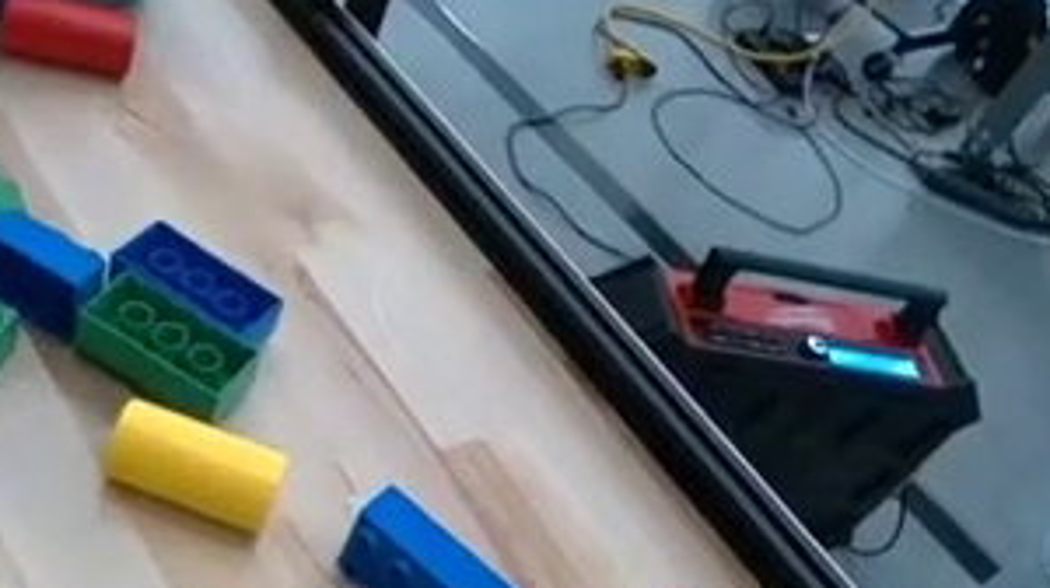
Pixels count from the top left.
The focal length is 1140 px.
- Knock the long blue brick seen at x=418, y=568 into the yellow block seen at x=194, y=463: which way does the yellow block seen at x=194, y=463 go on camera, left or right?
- Left
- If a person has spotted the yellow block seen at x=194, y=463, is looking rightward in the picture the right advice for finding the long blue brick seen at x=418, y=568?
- Yes
